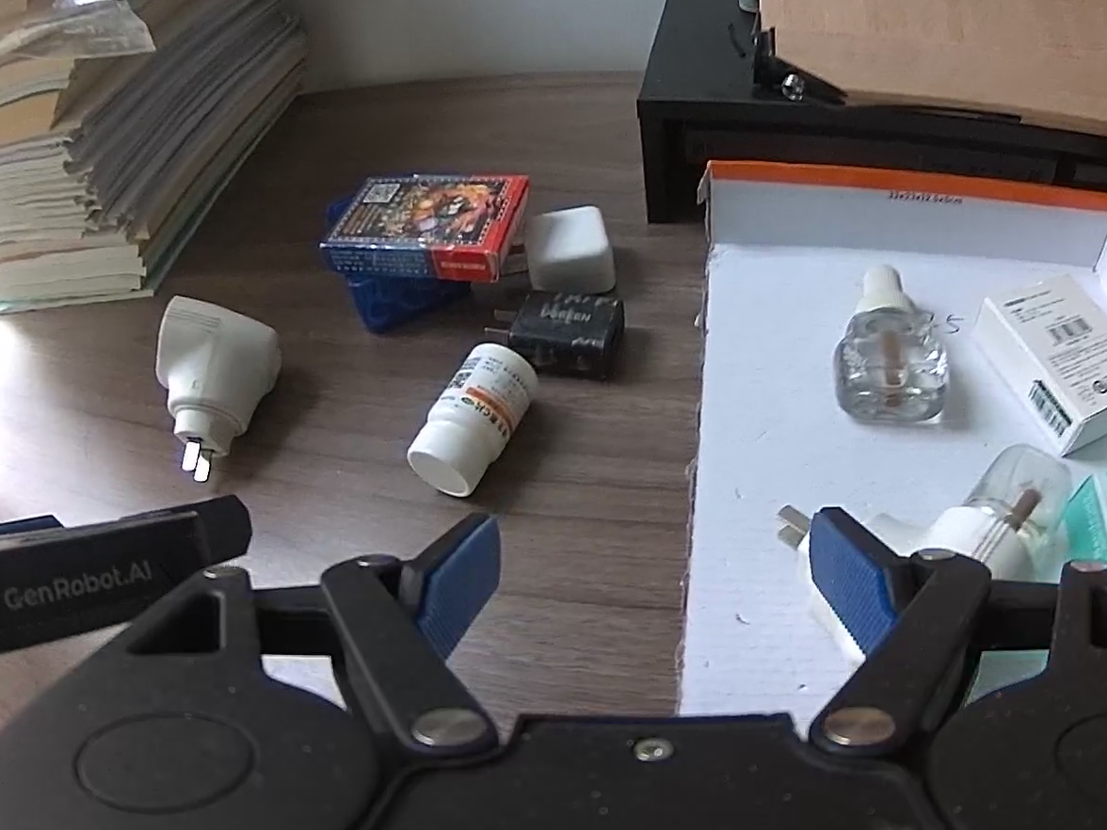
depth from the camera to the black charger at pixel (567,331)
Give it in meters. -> 0.295 meters
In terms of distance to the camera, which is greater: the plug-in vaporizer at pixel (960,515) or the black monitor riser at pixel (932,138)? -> the black monitor riser
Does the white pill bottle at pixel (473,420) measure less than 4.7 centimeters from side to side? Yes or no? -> yes
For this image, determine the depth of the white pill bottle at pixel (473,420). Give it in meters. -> 0.255 meters
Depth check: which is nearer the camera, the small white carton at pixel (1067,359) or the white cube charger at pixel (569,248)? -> the small white carton
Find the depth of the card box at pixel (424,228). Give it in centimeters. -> 30.3 centimeters
